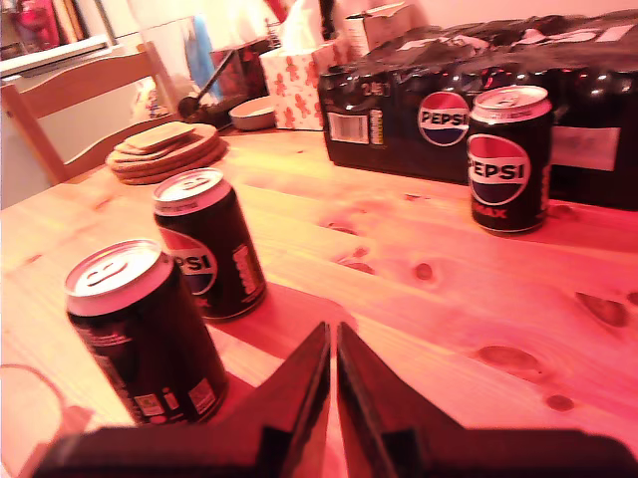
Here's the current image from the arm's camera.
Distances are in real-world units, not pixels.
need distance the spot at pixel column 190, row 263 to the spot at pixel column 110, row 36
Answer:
213.1 centimeters
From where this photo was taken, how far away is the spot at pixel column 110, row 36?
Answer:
204.4 centimeters
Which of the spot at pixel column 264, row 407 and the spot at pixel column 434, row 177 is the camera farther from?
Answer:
the spot at pixel column 434, row 177
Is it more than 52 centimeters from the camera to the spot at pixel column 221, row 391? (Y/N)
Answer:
N
